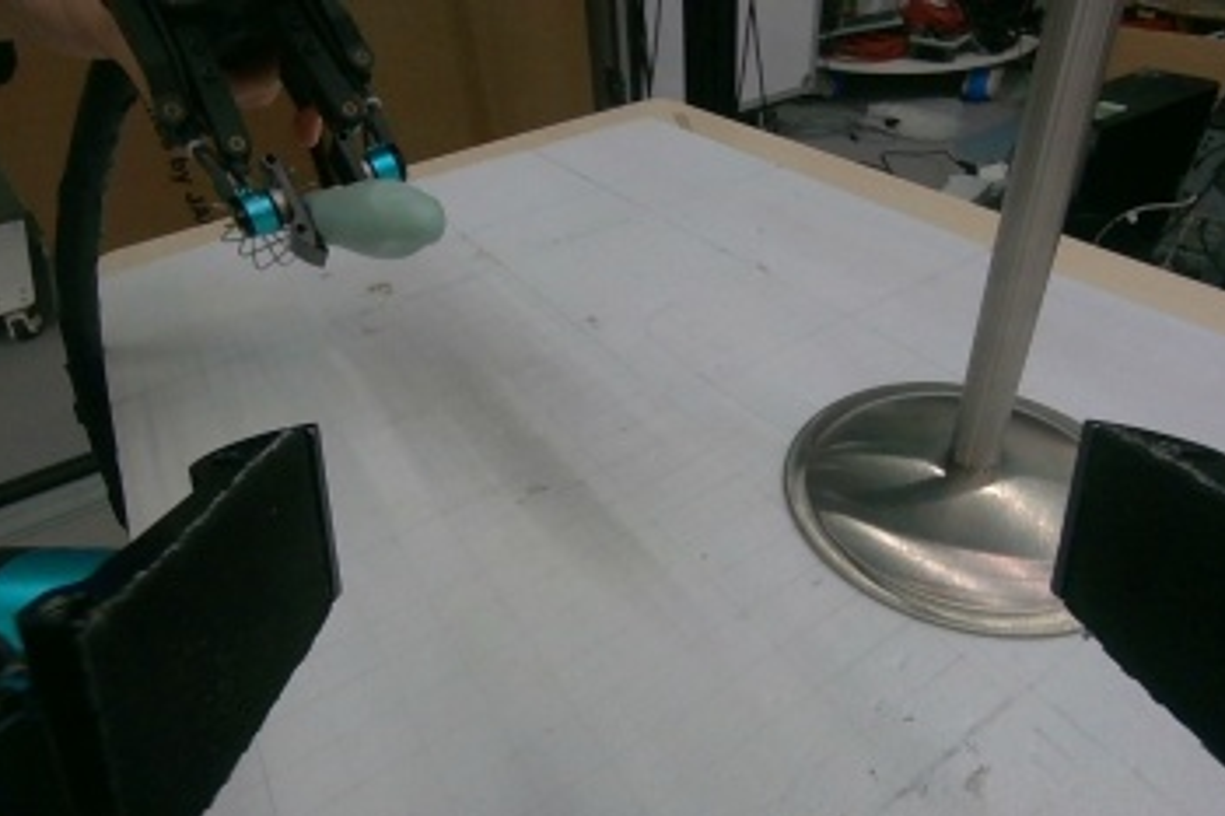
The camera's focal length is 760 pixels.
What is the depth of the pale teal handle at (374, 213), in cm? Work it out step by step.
Real size ≈ 2.3 cm
Endpoints: (374, 180), (374, 253)
Size in the image = 253 - 180 = 73 px
Distance = focal length * real size / size in the image = 760 * 2.3 / 73 = 23.9 cm
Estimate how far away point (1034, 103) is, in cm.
22.8
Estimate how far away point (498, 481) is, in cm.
34.9
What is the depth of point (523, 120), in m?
1.95
